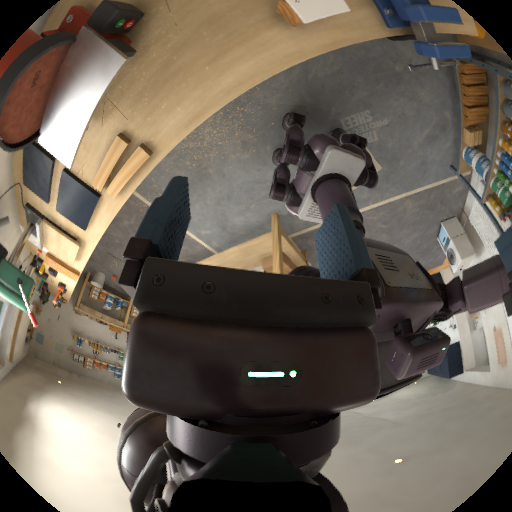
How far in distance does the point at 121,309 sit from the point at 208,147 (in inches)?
179.58

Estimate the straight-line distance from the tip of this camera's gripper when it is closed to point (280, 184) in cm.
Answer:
85.6

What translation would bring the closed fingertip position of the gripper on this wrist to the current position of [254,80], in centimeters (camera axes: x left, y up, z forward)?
(0.6, 32.9, 15.7)

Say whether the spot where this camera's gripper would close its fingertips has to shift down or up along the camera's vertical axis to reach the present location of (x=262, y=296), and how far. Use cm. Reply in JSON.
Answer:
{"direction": "down", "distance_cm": 4.5}

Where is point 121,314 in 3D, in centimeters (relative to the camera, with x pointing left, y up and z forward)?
(326.8, -142.1, 378.9)

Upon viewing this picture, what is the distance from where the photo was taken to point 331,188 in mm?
708

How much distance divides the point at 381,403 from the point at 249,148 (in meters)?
4.450

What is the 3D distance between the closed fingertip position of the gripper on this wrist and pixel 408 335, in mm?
393

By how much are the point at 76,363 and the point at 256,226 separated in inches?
184.68

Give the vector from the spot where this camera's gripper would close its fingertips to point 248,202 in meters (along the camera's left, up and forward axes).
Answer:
(0.068, 0.435, 1.522)

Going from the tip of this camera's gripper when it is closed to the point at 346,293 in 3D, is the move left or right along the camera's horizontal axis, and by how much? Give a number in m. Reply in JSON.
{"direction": "right", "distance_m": 0.034}

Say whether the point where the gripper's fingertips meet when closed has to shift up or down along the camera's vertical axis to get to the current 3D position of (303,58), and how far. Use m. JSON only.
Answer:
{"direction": "up", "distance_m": 0.360}

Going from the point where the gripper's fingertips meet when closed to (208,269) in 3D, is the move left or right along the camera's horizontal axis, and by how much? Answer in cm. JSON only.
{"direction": "left", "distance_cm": 1.9}

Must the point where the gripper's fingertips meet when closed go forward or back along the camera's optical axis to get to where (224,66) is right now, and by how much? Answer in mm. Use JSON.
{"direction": "forward", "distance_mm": 128}

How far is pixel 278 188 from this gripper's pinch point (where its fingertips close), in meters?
0.838

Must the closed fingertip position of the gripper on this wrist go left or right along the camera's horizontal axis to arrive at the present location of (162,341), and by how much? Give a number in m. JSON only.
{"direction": "left", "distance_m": 0.030}

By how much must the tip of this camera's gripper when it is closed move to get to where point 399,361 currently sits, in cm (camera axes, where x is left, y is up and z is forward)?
(-27.3, -23.4, 13.5)

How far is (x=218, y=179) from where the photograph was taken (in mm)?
1448

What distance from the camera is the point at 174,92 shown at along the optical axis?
29.4cm

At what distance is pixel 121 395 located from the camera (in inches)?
91.81
